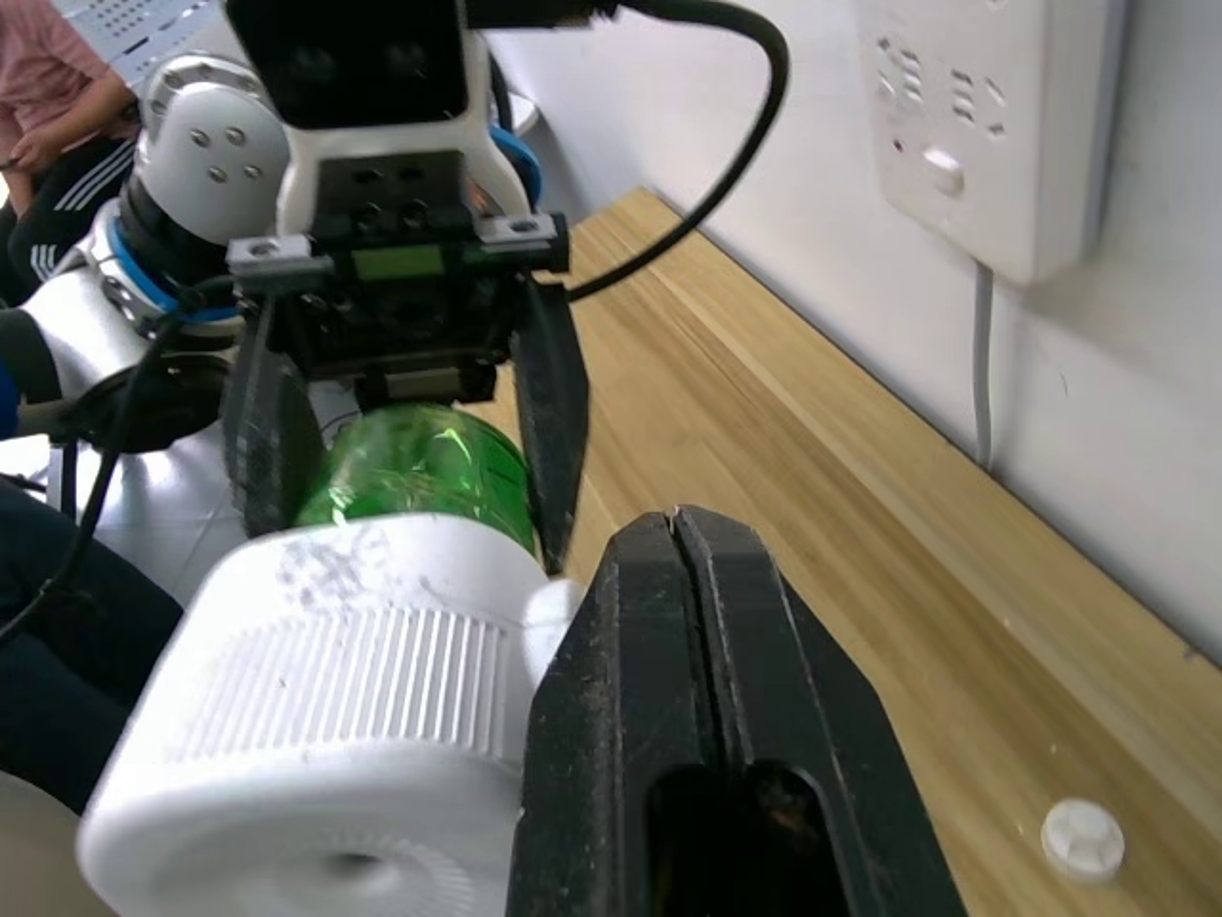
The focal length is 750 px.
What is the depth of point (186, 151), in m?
0.239
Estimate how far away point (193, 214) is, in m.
0.256
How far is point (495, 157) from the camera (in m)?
0.184
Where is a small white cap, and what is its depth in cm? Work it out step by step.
Position in the image: (1081, 839)
Endpoints: (1073, 878), (1092, 800)
Apparent span = √((1092 - 1073)² + (878 - 800)²) = 80 px
Actual span ≈ 3.1 cm
Distance = focal length × actual span / apparent span = 750 × 3.1 / 80 = 29.1 cm
